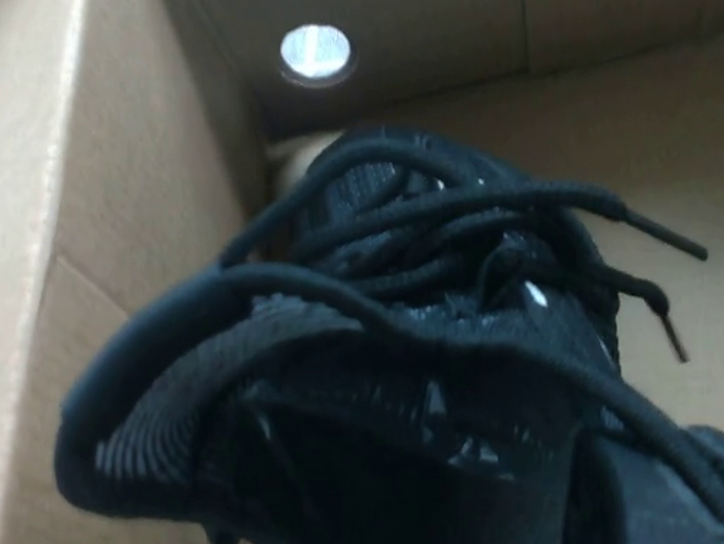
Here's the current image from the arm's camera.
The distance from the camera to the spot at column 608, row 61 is 32.5 centimeters.
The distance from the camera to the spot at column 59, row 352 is 18.3 centimeters.
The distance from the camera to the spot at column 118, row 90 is 23.1 centimeters.
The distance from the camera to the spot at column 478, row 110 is 32.8 centimeters.
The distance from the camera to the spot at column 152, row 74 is 25.3 centimeters.
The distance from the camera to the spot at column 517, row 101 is 32.5 centimeters.
